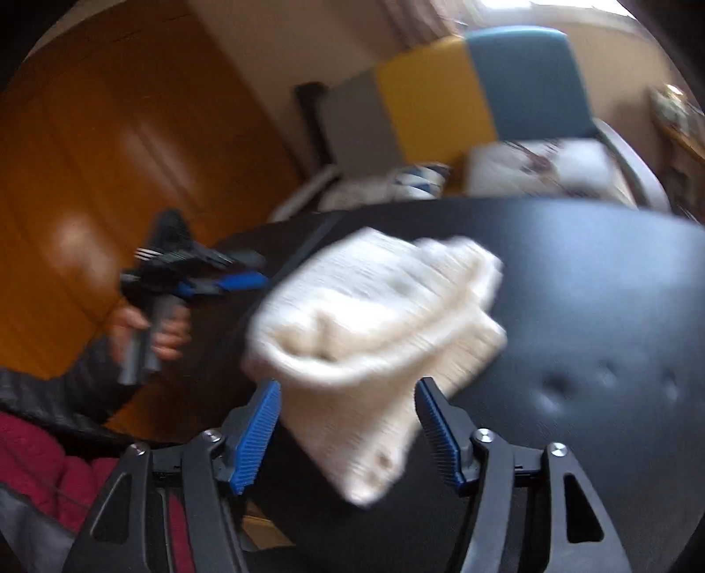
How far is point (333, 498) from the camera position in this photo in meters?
0.177

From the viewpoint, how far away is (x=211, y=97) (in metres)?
1.074

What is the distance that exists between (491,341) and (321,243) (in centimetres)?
32.5

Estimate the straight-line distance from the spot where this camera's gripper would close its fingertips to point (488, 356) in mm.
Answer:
130

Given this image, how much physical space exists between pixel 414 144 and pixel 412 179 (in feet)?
0.895

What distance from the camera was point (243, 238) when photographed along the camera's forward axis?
70.5 cm

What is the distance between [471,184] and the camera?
61.1cm

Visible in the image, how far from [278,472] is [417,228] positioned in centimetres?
33.1

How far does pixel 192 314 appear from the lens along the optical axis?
0.556 m

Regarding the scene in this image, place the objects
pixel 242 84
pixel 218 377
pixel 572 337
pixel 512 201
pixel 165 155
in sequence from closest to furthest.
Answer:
pixel 572 337
pixel 512 201
pixel 218 377
pixel 165 155
pixel 242 84

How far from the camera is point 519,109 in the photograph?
0.545 metres

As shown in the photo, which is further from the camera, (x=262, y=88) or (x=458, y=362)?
(x=262, y=88)

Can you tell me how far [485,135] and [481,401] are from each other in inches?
35.19

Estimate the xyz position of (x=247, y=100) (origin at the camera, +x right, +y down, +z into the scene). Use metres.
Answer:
(-0.616, -1.289, 1.241)

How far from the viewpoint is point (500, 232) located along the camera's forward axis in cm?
26.8

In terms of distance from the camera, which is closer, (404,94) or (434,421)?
(434,421)

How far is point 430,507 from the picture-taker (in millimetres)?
143

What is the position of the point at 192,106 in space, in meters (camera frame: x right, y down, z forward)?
(-0.856, -1.115, 1.014)

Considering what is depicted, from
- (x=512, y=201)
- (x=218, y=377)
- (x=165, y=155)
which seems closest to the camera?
(x=512, y=201)

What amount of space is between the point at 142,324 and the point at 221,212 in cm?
130.5

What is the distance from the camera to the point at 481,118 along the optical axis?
646mm

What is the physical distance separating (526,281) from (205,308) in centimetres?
56.8

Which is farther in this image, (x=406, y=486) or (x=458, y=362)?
(x=458, y=362)

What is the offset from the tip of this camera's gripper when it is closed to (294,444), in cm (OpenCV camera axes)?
(-5.0, 9.1, 9.8)

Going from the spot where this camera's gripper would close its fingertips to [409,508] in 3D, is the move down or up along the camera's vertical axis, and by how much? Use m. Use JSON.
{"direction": "down", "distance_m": 0.105}

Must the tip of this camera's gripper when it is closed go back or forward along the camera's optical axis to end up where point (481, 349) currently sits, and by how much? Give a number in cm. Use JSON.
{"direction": "forward", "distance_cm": 6.6}

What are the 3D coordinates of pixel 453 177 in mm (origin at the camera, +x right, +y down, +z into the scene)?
(335, -407, 737)
